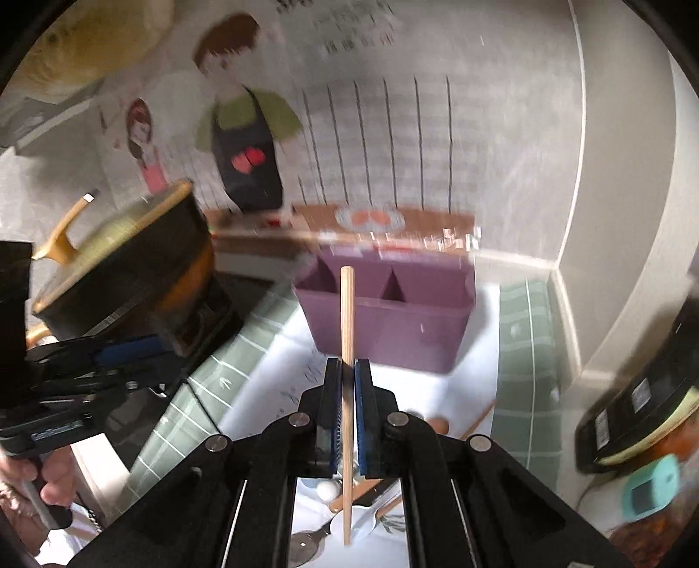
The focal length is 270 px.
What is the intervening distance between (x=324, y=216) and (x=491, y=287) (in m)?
0.31

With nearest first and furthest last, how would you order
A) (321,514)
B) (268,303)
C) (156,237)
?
(321,514) < (156,237) < (268,303)

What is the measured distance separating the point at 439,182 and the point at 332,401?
0.34 metres

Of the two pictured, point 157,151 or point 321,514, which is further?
point 157,151

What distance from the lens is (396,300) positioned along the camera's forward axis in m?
0.33

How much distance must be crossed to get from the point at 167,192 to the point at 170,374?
289 mm

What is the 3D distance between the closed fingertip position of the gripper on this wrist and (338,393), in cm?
3.6

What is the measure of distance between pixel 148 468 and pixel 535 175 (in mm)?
630

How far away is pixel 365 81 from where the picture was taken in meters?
0.27

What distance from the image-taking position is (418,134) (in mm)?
303

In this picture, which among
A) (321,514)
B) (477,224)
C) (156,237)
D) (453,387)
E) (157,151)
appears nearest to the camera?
(321,514)

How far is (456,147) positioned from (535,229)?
16.5 centimetres

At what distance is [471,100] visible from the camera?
0.24m

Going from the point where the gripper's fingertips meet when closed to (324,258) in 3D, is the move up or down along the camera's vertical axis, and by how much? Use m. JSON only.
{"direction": "up", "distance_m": 0.086}

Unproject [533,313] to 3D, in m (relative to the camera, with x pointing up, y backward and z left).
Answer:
(-0.022, -0.311, -0.258)

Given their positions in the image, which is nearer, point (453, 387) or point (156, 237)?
point (156, 237)

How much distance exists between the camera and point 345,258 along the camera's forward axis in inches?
13.07

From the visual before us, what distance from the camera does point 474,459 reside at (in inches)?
2.32

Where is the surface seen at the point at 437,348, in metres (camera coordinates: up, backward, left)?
(-0.054, -0.270, -0.093)

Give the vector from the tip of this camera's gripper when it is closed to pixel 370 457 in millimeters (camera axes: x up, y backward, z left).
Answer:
(-11, 60, -5)

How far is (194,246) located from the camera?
0.28 m

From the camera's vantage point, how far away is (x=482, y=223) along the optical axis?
1.146ft

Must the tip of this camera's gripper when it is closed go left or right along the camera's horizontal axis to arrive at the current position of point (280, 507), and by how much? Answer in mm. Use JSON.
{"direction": "left", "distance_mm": 16}

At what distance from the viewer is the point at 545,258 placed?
33.3cm

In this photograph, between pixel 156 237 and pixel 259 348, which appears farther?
pixel 259 348

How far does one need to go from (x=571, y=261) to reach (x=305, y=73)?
46.2cm

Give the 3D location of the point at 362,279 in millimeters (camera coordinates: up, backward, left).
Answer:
(22, -341, -18)
